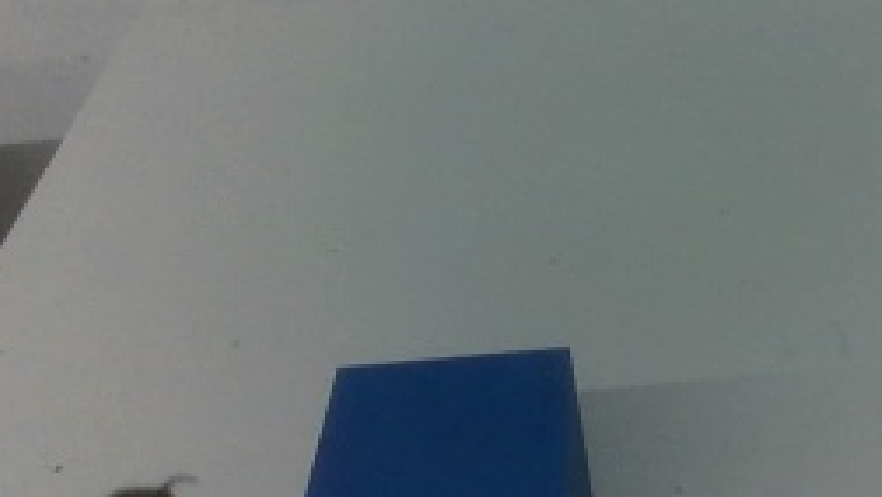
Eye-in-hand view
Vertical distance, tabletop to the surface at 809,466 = 0.0 inches
